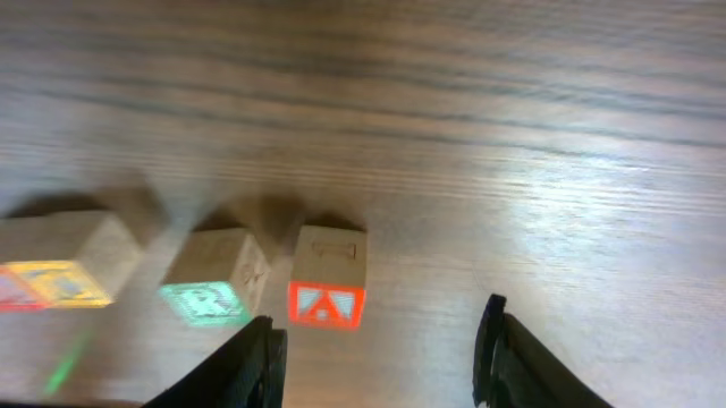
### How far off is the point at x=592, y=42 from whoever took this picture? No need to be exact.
11 centimetres, roughly.

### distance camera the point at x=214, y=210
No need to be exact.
Somewhere near 16 centimetres.

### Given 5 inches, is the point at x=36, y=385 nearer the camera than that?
Nope.

